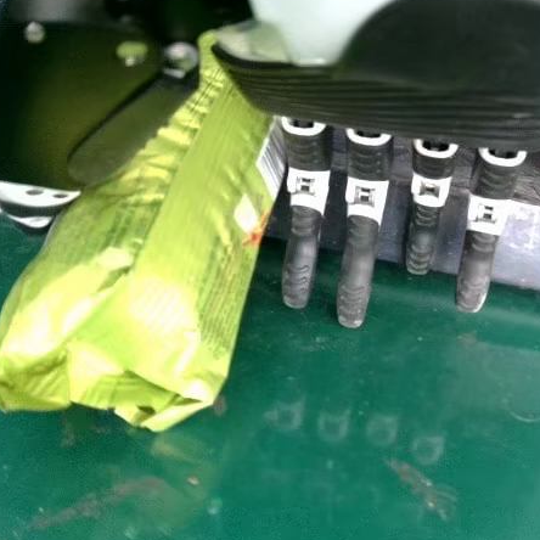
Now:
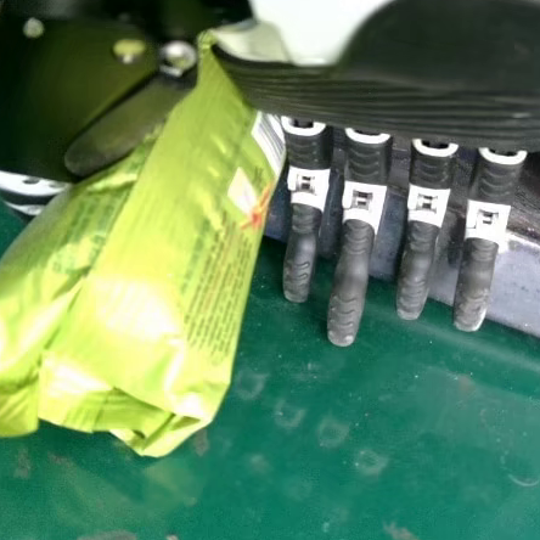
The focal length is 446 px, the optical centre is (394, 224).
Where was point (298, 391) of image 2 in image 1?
[307, 360]
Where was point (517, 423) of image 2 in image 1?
[519, 368]
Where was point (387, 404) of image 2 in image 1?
[389, 363]
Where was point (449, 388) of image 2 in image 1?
[450, 344]
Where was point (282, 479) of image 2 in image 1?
[293, 431]
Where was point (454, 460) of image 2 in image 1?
[455, 404]
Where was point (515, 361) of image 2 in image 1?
[515, 315]
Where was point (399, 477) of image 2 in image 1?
[402, 422]
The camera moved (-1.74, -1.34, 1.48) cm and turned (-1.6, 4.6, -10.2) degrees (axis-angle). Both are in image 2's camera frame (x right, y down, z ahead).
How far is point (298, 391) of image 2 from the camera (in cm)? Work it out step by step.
Same point in image 1: (307, 360)
Lens distortion: too large to triangulate
Depth ≈ 11.3 cm
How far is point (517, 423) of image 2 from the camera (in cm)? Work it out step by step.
Same point in image 1: (519, 368)
Lens distortion: too large to triangulate
Depth ≈ 12.8 cm
